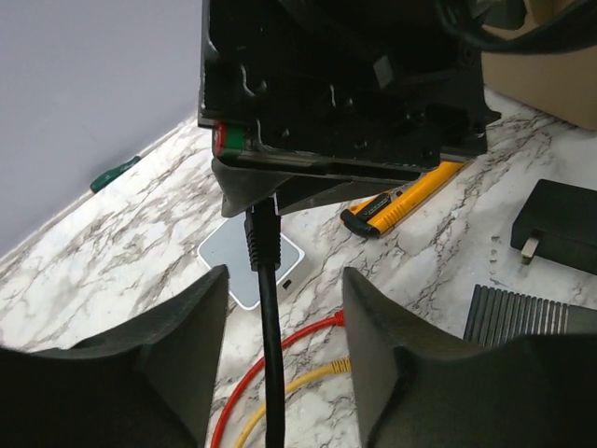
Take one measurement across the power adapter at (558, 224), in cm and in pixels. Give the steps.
Physical span ≈ 5.2 cm
Opposite edges: (553, 260), (564, 184)
Span in pixels = √((564 - 553)² + (260 - 184)²) = 77 px
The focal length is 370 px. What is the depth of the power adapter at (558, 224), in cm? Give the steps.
Distance from the camera = focal length · physical span / span in pixels = 370 · 5.2 / 77 = 25.0 cm
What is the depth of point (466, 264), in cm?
27.1
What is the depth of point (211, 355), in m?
0.12
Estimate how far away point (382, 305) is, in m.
0.10
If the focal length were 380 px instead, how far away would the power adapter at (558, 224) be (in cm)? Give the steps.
Distance from the camera = focal length · physical span / span in pixels = 380 · 5.2 / 77 = 25.7 cm
